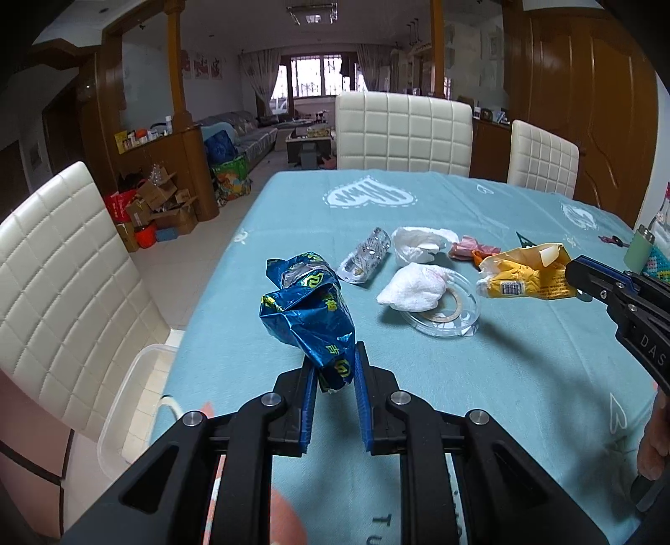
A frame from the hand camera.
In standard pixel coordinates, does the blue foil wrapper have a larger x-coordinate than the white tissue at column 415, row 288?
no
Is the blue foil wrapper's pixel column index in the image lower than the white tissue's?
yes
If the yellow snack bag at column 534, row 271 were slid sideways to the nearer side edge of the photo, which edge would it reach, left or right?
right
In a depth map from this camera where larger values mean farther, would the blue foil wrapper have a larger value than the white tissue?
no
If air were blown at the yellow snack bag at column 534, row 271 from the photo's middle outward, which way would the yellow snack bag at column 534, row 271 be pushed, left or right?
right
